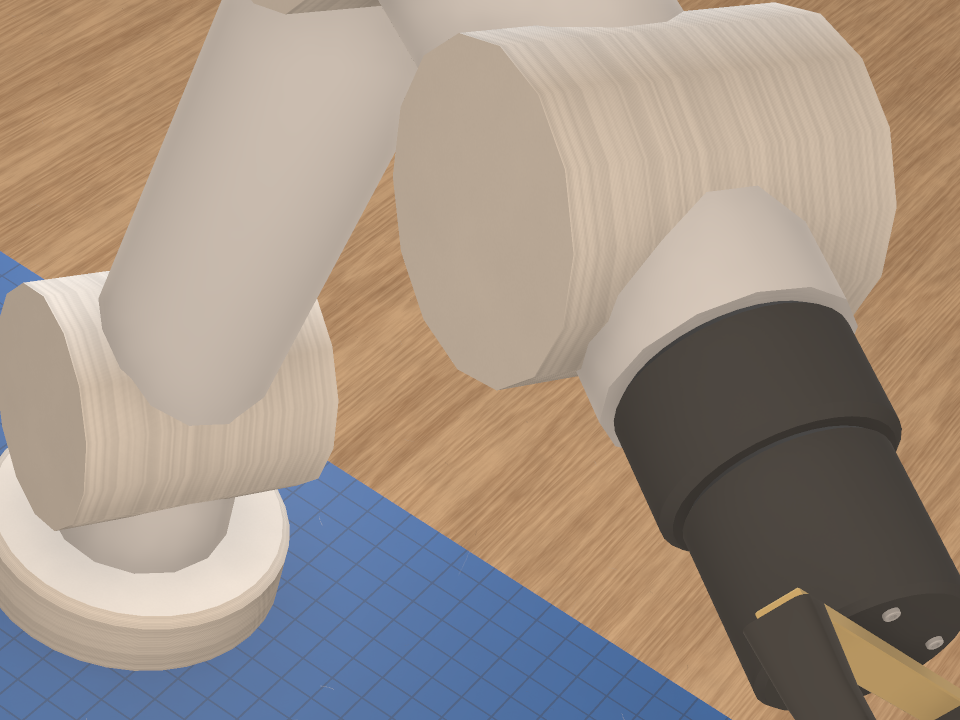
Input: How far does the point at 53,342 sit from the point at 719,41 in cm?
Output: around 38.8 centimeters
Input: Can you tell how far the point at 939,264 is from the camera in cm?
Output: around 292.4 centimeters
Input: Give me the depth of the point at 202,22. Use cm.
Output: around 294.5 centimeters
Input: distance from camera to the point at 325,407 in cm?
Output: around 107.9 centimeters
